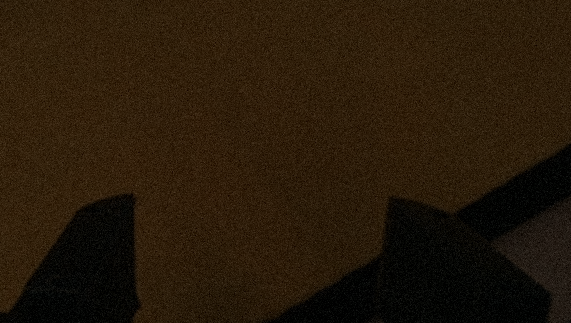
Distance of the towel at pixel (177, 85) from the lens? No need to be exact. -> 7 in
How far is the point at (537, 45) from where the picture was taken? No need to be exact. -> 8 in
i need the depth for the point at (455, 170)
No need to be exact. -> 7 in
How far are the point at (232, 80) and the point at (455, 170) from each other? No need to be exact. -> 3 in
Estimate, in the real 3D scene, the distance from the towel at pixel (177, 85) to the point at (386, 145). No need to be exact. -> 3 in
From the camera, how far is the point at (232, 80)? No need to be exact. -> 8 in
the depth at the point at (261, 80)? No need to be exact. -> 8 in
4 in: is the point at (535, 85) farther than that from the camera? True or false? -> true
